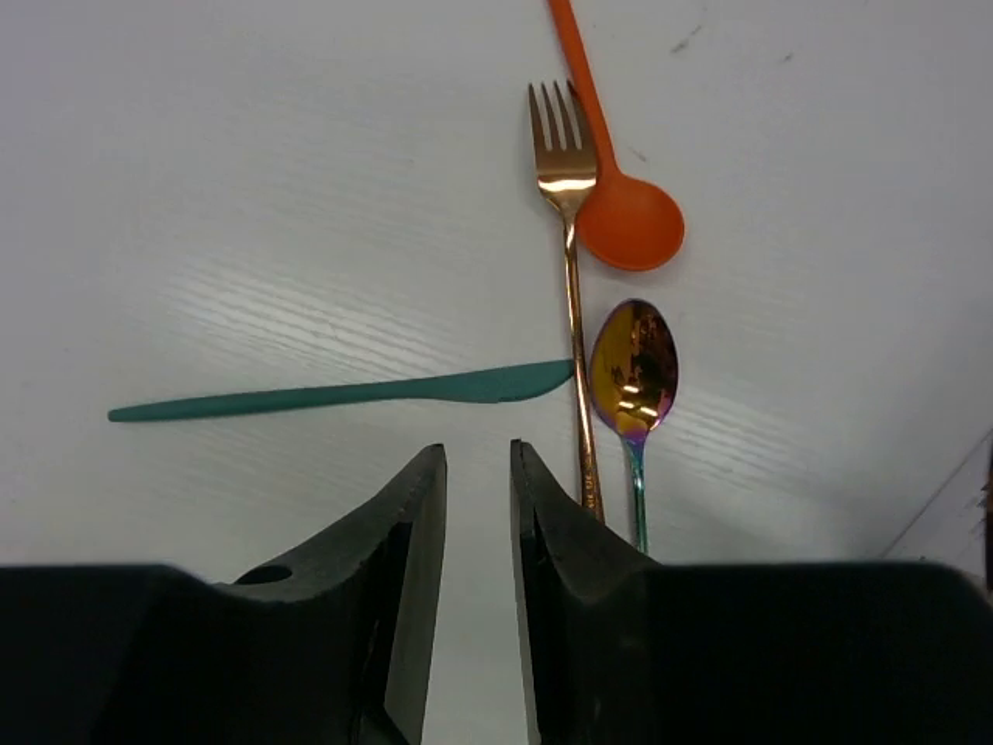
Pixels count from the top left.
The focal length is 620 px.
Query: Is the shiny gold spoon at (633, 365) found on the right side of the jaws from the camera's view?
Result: Yep
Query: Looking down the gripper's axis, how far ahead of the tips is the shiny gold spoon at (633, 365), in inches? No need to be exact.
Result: The shiny gold spoon at (633, 365) is 3 in ahead.
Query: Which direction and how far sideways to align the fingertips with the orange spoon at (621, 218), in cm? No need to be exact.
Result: 5 cm right, more or less.
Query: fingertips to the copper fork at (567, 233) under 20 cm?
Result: Yep
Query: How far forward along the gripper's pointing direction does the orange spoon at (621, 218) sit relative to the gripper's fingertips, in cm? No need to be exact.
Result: Roughly 12 cm ahead of the tips.
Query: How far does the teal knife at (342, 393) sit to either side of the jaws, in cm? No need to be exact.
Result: About 6 cm left.
